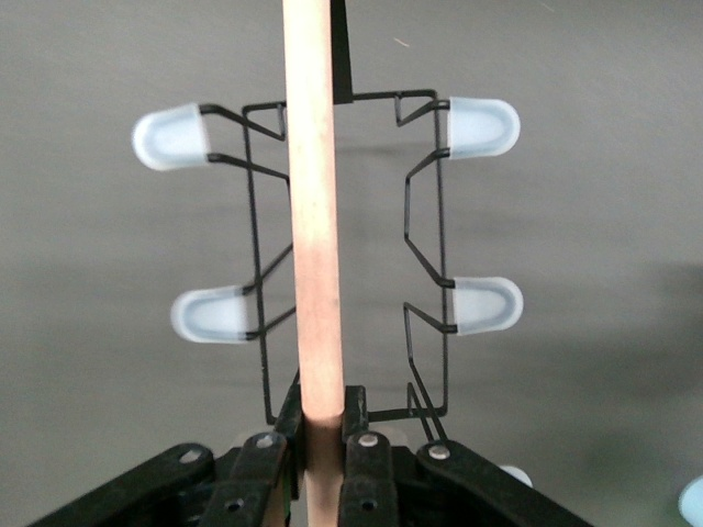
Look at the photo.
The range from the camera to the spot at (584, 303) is 44.0cm.
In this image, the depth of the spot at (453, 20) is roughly 37.8cm.
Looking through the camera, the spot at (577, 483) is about 48.9cm away.
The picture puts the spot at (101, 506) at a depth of 9.2cm.
